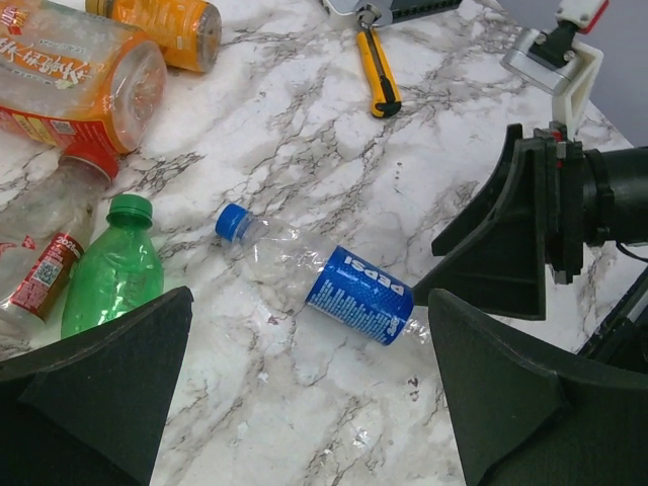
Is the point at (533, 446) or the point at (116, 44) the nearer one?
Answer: The point at (533, 446)
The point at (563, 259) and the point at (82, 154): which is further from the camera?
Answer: The point at (82, 154)
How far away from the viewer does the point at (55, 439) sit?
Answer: 7.5 centimeters
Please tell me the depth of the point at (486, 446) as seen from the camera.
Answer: 9.7 centimeters
